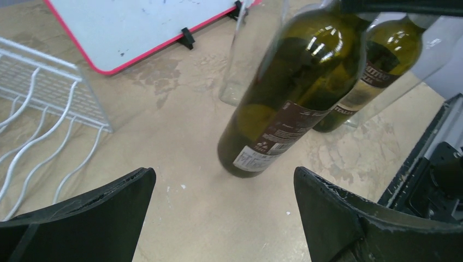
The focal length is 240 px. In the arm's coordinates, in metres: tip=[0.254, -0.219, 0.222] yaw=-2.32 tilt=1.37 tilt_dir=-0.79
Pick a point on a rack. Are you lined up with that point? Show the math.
Rack: at (43, 84)
Going straight down, the gripper lands at: (199, 226)
Gap right in the picture: about -0.206 m
Gap up in the picture: about 0.141 m
Picture right, in the arm's axes = (cos(yaw), sin(yaw)) = (cos(-2.32), sin(-2.32)) = (-0.681, -0.732)
Picture up, in the arm's axes = (-sin(yaw), cos(yaw)) = (0.732, -0.681)
Move = gap right * picture right + gap up * picture up = -0.206 * (-0.681, -0.732) + 0.141 * (0.732, -0.681) = (0.243, 0.055) m
Target = tip + move = (0.254, -0.219) + (0.243, 0.055) = (0.497, -0.164) m
Length of the move = sqrt(0.243^2 + 0.055^2) = 0.249 m
Lined up (within 0.02 m)? 0.249 >= 0.02, so no
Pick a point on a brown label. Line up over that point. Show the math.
Brown label: at (296, 119)
Going straight down, the gripper lands at: (199, 226)
Gap right in the picture: about 0.061 m
Gap up in the picture: about 0.052 m
Picture right, in the arm's axes = (cos(yaw), sin(yaw)) = (cos(-2.32), sin(-2.32)) = (-0.681, -0.732)
Picture up, in the arm's axes = (-sin(yaw), cos(yaw)) = (0.732, -0.681)
Move = gap right * picture right + gap up * picture up = 0.061 * (-0.681, -0.732) + 0.052 * (0.732, -0.681) = (-0.003, -0.080) m
Target = tip + move = (0.254, -0.219) + (-0.003, -0.080) = (0.251, -0.299) m
Length of the move = sqrt((-0.003)^2 + (-0.080)^2) = 0.080 m
Already lined up (within 0.02 m)? 0.080 >= 0.02, so no
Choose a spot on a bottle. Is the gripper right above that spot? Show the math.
Bottle: at (309, 72)
Going straight down, the gripper lands at: (199, 226)
Gap right in the picture: about 0.052 m
Gap up in the picture: about 0.062 m
Picture right, in the arm's axes = (cos(yaw), sin(yaw)) = (cos(-2.32), sin(-2.32)) = (-0.681, -0.732)
Picture up, in the arm's axes = (-sin(yaw), cos(yaw)) = (0.732, -0.681)
Move = gap right * picture right + gap up * picture up = 0.052 * (-0.681, -0.732) + 0.062 * (0.732, -0.681) = (0.010, -0.080) m
Target = tip + move = (0.254, -0.219) + (0.010, -0.080) = (0.264, -0.299) m
Length of the move = sqrt(0.010^2 + (-0.080)^2) = 0.081 m
Lined up (within 0.02 m)? 0.081 >= 0.02, so no
